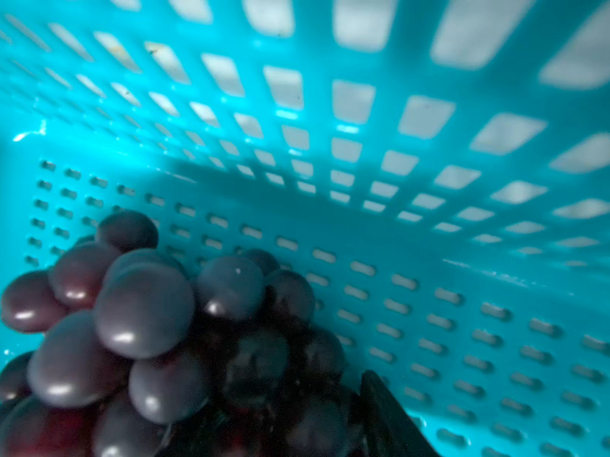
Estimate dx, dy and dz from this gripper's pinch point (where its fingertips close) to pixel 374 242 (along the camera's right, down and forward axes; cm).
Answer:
(3.2, -4.8, 0.3)

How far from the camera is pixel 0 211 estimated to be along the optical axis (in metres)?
0.113

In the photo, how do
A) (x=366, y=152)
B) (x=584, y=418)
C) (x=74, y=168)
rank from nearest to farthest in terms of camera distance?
(x=366, y=152), (x=584, y=418), (x=74, y=168)

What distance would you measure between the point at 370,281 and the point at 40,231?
0.503 ft

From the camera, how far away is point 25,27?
56 millimetres

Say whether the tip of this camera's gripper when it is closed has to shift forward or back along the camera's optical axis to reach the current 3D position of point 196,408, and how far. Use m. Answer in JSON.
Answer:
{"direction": "back", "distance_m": 0.028}

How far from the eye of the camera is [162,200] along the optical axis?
108 millimetres

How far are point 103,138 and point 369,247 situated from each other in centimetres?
12.1

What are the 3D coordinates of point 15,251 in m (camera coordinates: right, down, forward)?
(-0.142, 0.011, 0.115)

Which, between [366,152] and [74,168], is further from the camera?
[74,168]

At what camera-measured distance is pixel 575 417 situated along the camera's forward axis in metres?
0.091

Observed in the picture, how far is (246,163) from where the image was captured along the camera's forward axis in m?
0.089

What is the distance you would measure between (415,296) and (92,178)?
145mm

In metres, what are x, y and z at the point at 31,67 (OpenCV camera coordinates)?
(-0.080, -0.044, 0.071)

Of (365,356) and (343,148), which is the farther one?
(365,356)

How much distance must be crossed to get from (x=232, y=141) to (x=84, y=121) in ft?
0.237

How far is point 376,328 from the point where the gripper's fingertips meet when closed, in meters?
0.038

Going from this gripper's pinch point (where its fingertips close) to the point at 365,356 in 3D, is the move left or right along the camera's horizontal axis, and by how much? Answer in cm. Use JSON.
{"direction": "right", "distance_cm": 2.9}

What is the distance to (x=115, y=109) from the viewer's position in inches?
3.20

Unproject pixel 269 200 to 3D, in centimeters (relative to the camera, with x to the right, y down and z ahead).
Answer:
(-1.4, -1.0, 10.1)

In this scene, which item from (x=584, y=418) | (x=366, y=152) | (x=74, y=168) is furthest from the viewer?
(x=74, y=168)

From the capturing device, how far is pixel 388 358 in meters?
0.098

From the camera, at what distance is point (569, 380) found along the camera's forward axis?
0.298ft

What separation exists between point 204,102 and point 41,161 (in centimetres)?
11.1

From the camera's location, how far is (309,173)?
0.082 m

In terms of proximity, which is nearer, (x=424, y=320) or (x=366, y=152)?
(x=366, y=152)
